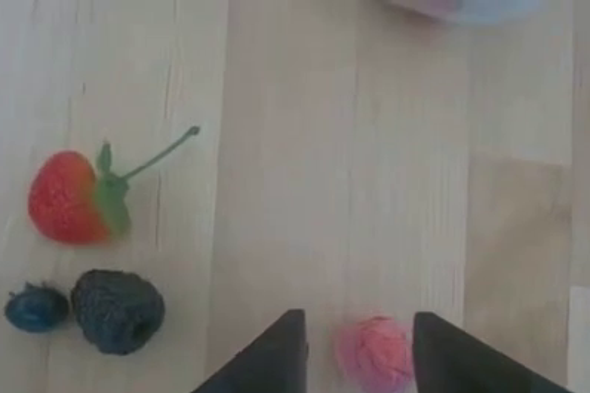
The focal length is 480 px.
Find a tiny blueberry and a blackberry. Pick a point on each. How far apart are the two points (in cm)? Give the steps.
Tiny blueberry: at (36, 309), depth ≈ 13.6 cm
Blackberry: at (116, 309), depth ≈ 13.5 cm
Gap across the image ≈ 2.3 cm
Depth gap = 13.6 - 13.5 = 0.1 cm
Straight-line distance = sqrt(gap across the image^2 + depth gap^2) = sqrt(2.3^2 + 0.1^2) = 2.3 cm
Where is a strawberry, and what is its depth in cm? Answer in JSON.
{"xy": [71, 199], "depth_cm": 13.7}
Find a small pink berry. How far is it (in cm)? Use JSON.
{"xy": [374, 358], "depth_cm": 15.6}
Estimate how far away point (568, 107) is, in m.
0.205
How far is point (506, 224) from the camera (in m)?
0.190
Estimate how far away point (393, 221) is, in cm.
17.8
